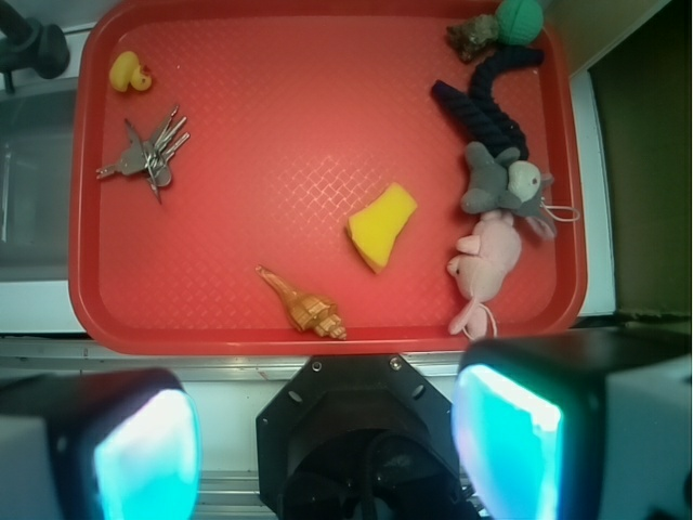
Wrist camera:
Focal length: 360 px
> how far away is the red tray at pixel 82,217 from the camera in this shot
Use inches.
10.6 in
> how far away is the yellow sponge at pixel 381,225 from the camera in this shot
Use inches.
10.9 in
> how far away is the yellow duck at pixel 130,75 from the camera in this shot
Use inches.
11.0 in
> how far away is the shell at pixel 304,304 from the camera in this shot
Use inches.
10.5 in
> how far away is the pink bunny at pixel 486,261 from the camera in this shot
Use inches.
10.5 in
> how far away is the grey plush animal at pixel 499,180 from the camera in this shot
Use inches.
10.5 in
